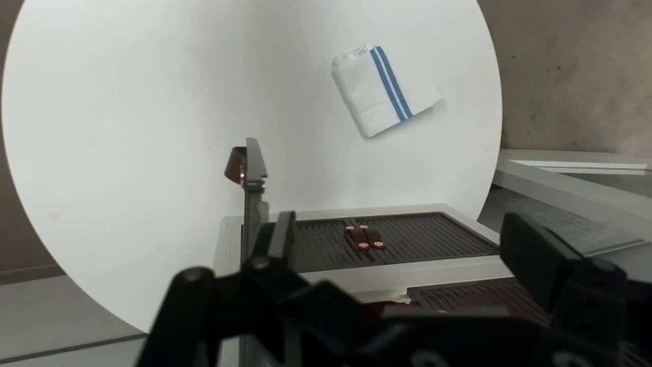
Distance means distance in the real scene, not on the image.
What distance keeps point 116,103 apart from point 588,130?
6.247ft

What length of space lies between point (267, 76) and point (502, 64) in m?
1.25

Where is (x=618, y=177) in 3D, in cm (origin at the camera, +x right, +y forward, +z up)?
(105.0, 134.3, 2.2)

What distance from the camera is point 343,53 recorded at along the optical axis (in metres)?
0.67

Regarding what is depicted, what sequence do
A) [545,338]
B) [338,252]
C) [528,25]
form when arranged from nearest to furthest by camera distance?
[545,338], [338,252], [528,25]

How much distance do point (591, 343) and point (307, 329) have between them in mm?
61

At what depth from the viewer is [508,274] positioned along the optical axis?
0.49m

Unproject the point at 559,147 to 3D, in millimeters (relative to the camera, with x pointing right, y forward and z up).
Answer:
(1062, 1705, 167)

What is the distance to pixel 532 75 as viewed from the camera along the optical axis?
5.211 ft

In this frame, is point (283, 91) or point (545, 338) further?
point (283, 91)

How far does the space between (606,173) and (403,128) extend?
3.458ft

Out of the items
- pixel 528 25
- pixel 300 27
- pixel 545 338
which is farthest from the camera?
pixel 528 25

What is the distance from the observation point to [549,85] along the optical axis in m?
1.62

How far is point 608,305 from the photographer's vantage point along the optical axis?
0.09 metres

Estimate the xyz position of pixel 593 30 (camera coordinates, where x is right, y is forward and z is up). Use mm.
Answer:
(1146, 1603, 655)

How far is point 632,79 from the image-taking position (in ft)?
5.61

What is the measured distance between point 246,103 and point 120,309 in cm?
45.6

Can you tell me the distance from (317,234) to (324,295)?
531 millimetres

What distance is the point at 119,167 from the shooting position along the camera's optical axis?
0.65 meters

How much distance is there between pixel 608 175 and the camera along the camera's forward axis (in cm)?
134.1

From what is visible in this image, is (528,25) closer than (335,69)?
No

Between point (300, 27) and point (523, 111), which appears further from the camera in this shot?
point (523, 111)

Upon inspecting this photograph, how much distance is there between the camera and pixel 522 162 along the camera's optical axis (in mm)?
1239
